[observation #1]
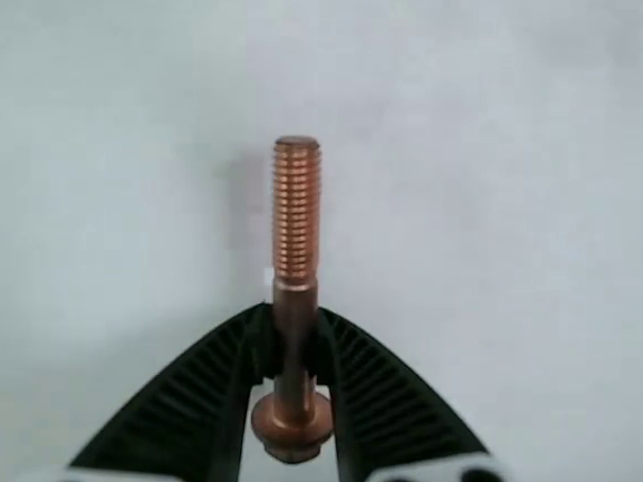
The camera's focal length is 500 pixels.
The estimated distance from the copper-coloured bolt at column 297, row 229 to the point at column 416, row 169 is 1.6 in.
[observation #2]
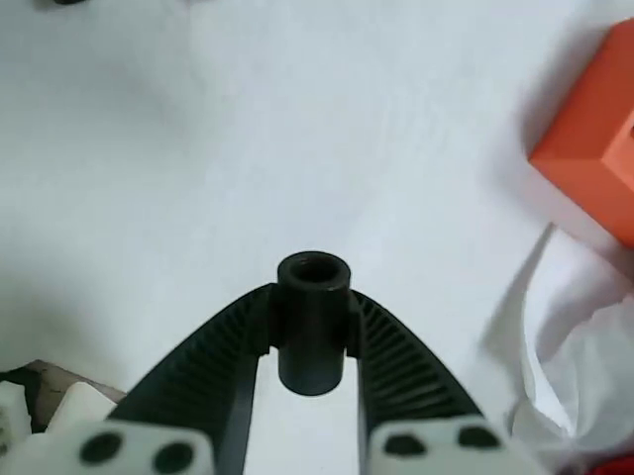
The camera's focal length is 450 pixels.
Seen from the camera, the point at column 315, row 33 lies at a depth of 8.4 in.
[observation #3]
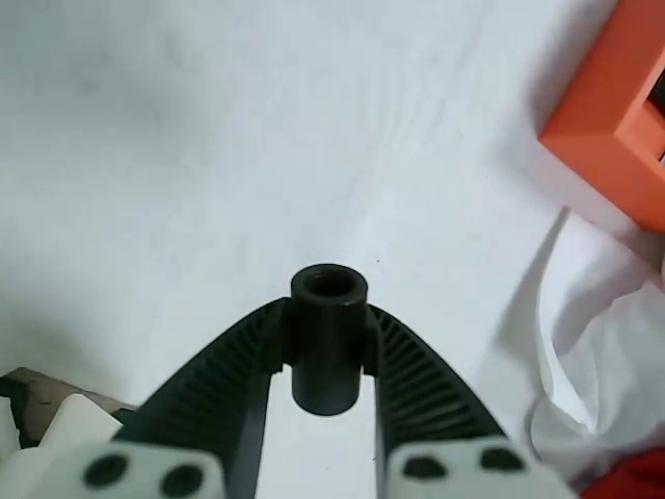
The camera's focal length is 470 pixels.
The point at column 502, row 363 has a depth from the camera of 10.7 in.
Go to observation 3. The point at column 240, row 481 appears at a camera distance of 3.1 in.
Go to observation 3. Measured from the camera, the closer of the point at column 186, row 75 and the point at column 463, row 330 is the point at column 186, row 75.
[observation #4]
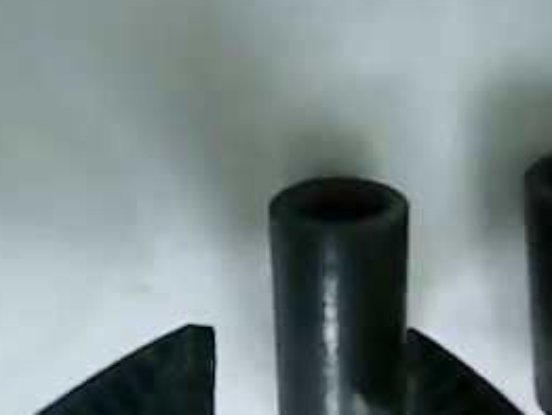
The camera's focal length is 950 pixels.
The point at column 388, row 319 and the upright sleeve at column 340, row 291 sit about 0.3 in from each other.
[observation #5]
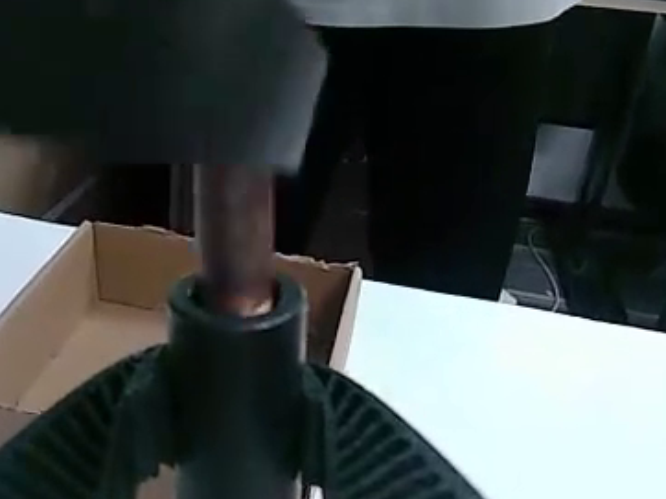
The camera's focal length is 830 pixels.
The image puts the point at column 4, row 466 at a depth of 3.9 in.
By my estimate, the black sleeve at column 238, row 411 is 4.7 in from the camera.
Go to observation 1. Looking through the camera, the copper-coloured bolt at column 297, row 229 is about 4.5 in away.
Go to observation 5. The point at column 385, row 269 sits 40.4 in from the camera.
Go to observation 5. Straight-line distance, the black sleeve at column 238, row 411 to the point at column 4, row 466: 1.3 in.
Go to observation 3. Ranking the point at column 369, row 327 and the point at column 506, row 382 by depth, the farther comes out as the point at column 506, row 382.
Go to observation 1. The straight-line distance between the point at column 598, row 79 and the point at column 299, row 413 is 4.5 in.
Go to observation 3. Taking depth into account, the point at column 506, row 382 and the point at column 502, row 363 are 0.5 in apart.
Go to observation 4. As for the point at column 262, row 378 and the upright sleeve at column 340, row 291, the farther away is the point at column 262, row 378.
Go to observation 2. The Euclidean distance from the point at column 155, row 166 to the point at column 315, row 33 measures 3.9 in.
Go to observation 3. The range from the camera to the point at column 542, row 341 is 10.0 in.
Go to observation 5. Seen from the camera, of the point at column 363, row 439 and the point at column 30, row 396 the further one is the point at column 30, row 396.
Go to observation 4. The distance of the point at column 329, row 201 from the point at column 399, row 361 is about 0.9 in.
